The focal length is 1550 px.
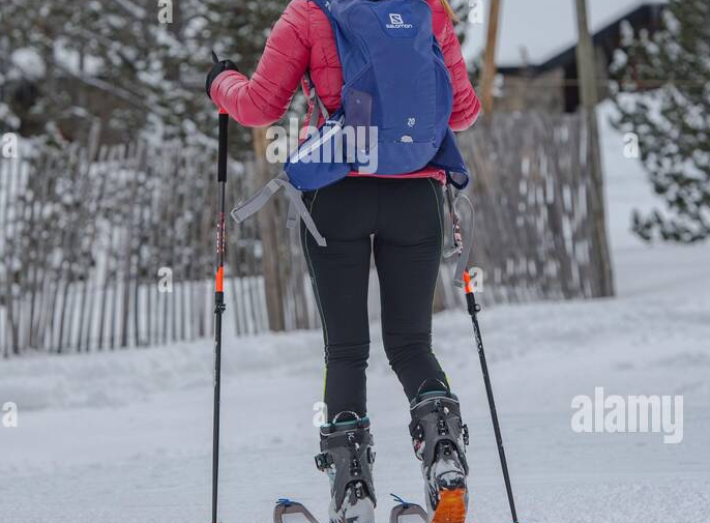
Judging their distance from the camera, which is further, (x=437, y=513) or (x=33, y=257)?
(x=33, y=257)

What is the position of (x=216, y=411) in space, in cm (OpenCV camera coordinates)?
(-35, 38, 395)

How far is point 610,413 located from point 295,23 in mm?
2866

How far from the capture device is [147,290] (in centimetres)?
802

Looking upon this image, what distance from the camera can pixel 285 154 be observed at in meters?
7.99

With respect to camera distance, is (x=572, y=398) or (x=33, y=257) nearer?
(x=572, y=398)

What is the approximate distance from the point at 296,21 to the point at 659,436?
248 cm

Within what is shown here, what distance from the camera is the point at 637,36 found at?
88.7 ft

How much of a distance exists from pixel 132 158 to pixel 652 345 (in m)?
2.76

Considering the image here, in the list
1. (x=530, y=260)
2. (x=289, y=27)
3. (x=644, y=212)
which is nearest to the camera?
(x=289, y=27)

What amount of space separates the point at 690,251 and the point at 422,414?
8183 millimetres

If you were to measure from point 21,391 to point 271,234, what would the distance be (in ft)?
6.36

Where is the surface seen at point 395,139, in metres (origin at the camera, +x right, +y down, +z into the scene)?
(0.09, -0.28, 3.59)

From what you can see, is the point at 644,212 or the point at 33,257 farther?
the point at 644,212

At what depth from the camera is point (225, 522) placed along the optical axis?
169 inches

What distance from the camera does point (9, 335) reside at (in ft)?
25.1

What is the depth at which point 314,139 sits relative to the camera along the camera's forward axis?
143 inches

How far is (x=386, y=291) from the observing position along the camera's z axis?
3.75 m

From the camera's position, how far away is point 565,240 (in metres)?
9.36

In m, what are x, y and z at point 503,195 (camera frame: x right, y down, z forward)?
(0.88, -0.39, 9.18)

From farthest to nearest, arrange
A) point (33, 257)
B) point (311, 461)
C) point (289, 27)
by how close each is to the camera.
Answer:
point (33, 257), point (311, 461), point (289, 27)

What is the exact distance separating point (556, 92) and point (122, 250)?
17600mm

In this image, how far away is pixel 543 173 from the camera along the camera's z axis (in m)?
9.22
